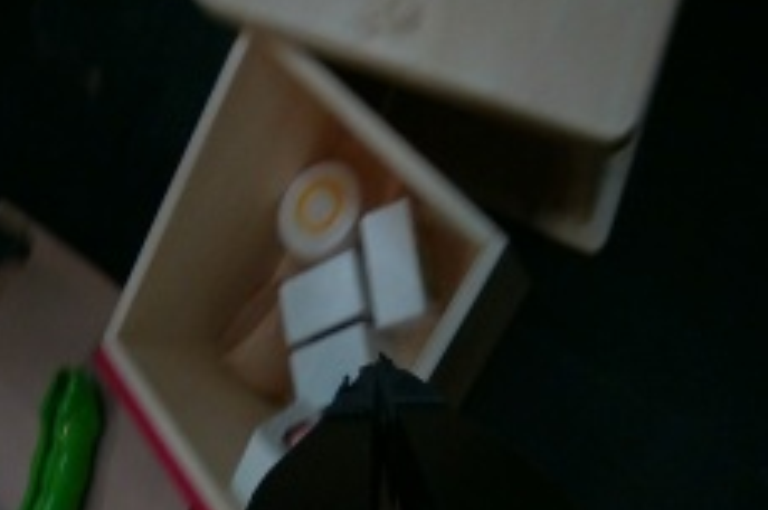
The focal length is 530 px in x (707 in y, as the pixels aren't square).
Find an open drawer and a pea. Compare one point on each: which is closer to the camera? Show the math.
Open drawer: at (199, 263), depth ≈ 23.1 cm
Pea: at (65, 464), depth ≈ 29.9 cm
Comparison: 23.1 < 29.9
Answer: open drawer
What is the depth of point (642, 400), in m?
0.21
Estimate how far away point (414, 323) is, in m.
0.22
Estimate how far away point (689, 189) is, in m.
0.22
